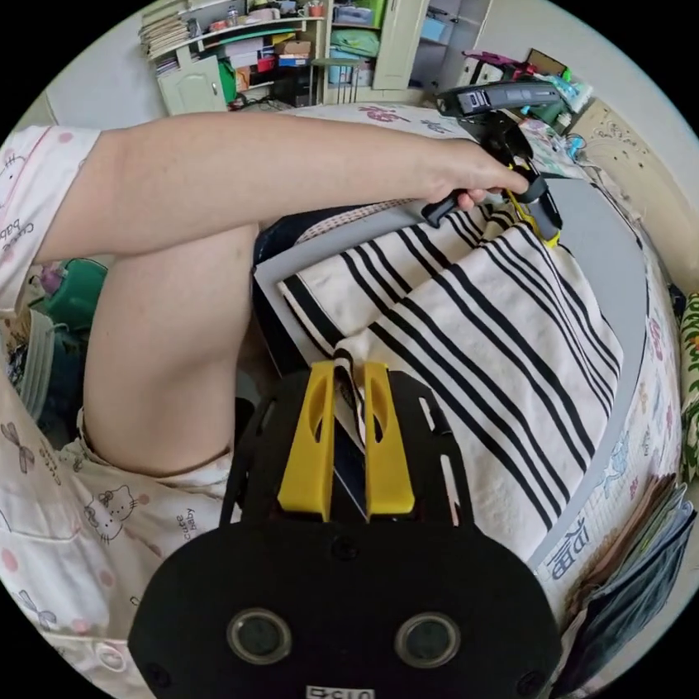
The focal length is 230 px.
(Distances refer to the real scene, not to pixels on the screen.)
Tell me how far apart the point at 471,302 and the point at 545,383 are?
10.4cm

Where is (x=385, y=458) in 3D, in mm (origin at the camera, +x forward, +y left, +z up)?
(69, -12, -34)

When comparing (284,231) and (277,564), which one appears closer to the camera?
(277,564)

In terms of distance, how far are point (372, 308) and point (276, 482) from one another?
0.534 ft

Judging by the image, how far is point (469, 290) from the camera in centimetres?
19.9

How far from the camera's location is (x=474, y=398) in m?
0.170

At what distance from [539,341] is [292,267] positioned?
0.812 feet

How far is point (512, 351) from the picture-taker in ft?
0.599

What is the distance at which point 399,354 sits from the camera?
177 mm

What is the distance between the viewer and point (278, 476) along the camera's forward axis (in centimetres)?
6.3

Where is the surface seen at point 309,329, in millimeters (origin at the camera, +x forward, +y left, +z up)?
(189, 32, 17)

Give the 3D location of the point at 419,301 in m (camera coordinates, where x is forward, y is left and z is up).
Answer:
(0.190, -0.058, 0.041)

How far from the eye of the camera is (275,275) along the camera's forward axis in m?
0.206

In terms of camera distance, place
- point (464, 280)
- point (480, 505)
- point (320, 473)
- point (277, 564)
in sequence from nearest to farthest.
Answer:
point (277, 564), point (320, 473), point (480, 505), point (464, 280)

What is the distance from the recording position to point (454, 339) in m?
0.185

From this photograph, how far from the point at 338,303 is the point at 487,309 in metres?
0.137

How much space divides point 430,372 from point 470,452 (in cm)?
7.2

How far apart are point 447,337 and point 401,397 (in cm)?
11.3

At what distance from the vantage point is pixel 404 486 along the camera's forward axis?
60 mm

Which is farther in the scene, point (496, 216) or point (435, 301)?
point (496, 216)

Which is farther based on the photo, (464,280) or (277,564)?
(464,280)

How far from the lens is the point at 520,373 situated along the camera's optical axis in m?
0.175

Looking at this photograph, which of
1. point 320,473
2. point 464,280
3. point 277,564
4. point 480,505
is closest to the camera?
point 277,564
